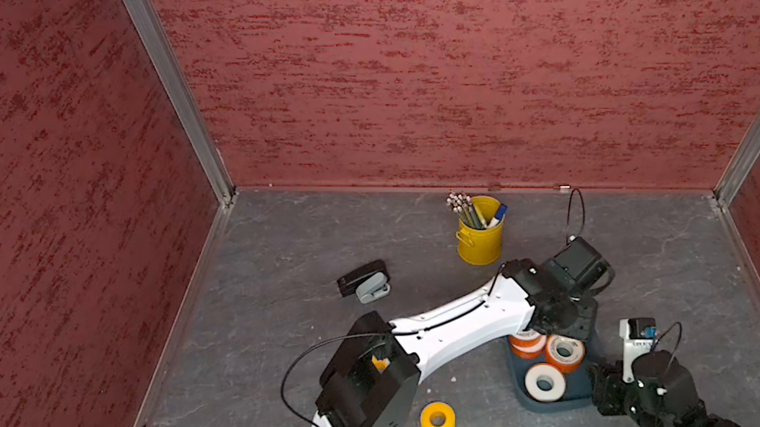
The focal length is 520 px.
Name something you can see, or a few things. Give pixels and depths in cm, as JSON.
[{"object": "pens in cup", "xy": [461, 203], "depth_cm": 97.9}]
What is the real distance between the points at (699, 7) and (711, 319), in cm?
57.9
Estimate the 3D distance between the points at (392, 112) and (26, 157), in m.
0.619
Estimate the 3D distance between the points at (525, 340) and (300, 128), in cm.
65.4
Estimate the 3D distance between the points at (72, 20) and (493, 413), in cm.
89.4
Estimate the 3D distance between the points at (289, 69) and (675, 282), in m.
0.886
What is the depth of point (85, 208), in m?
0.802
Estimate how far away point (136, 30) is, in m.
0.925
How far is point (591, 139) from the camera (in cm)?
116.0
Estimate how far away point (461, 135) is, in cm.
114.5
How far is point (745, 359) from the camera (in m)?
0.968
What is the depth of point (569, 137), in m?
1.153
